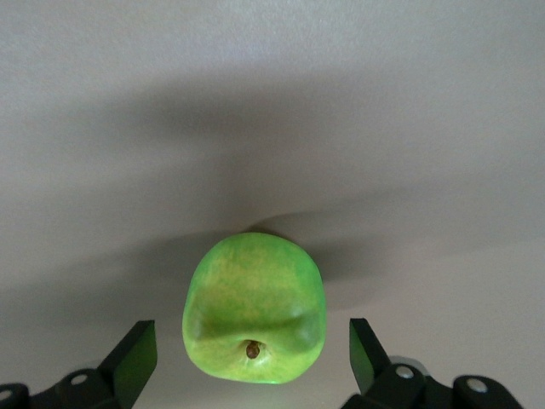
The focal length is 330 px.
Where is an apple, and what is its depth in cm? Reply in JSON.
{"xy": [254, 319], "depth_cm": 16.0}
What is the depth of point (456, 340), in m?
0.254
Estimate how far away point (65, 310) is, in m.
0.236
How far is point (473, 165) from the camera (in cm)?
18.8
